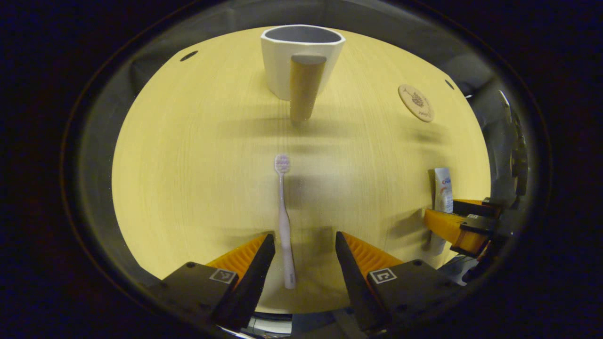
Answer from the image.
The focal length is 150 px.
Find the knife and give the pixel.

no knife in this image

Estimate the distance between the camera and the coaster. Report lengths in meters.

~0.177 m

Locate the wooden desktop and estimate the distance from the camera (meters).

(197, 165), 0.149 m

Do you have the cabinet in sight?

no

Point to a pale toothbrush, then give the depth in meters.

(284, 221), 0.145 m

